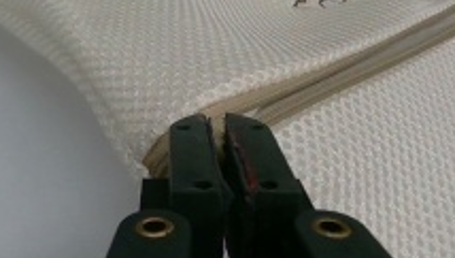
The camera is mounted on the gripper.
The point at x=43, y=250 is at a depth of 18.8 cm.
Looking at the point at x=103, y=90 and the point at x=41, y=146, what sits nearer the lens is the point at x=103, y=90.
The camera is separated from the point at x=423, y=132 by 20.1 cm.
The distance from the camera to the point at x=245, y=107 comes out to 17.4 cm.
The camera sees the point at x=277, y=188 at a depth of 8.2 cm.
Along the camera's viewing axis, the point at x=2, y=224 is 18.9 cm out.
